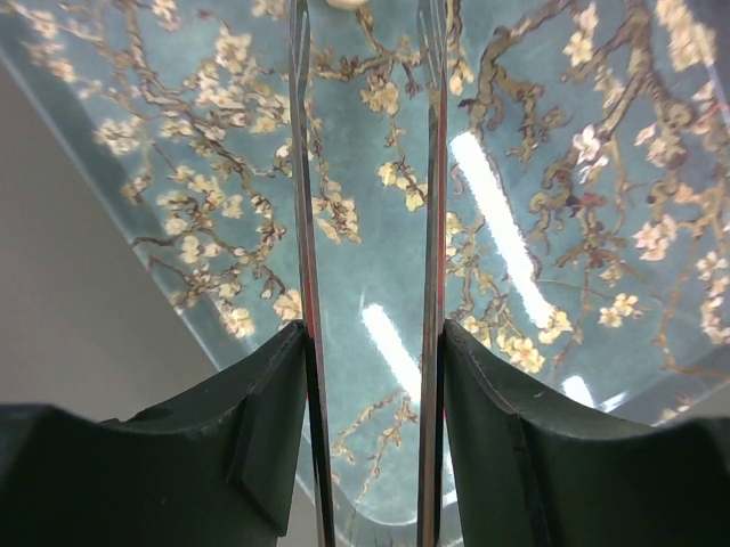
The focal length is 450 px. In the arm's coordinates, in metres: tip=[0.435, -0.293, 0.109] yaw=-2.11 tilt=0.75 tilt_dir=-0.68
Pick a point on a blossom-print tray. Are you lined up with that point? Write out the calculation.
Blossom-print tray: pixel (589, 227)
Where the gripper would land if lowered straight down: (355, 292)
Error right in the image ≈ 0.125 m
Error up in the image ≈ 0.032 m
Image right, in the arm's axes = (cos(yaw), sin(yaw)) = (cos(-2.11), sin(-2.11)) = (-0.513, -0.858)
Image up, in the arm's axes = (-sin(yaw), cos(yaw)) = (0.858, -0.513)
Move = error right × image right + error up × image up = 0.125 × (-0.513, -0.858) + 0.032 × (0.858, -0.513) = (-0.037, -0.124) m
New position = tip + move = (0.435, -0.293) + (-0.037, -0.124) = (0.398, -0.417) m
Length of the move = √((-0.037)² + (-0.124)²) = 0.129 m
Lined up (within 0.02 m)? 0.129 ≥ 0.02, so no
